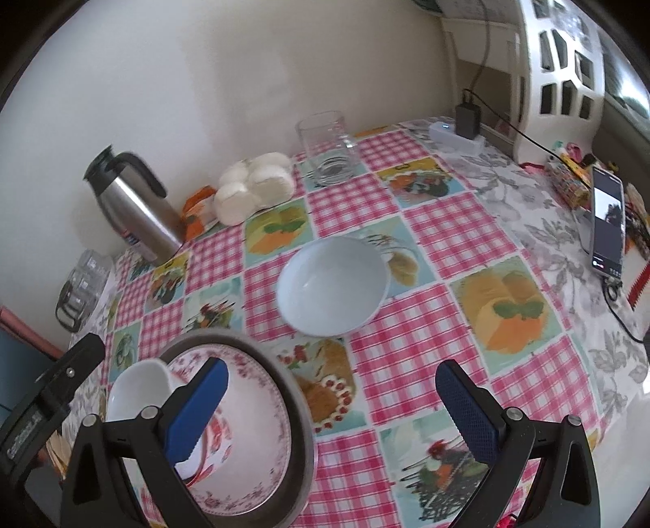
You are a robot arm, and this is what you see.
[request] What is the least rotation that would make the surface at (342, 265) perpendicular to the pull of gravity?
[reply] 34°.
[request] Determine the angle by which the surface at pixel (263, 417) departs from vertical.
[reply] 79°.
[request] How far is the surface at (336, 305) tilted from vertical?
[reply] 87°.
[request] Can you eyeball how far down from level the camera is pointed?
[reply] 51°.
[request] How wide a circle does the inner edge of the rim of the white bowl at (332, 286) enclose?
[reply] 4.0 inches.
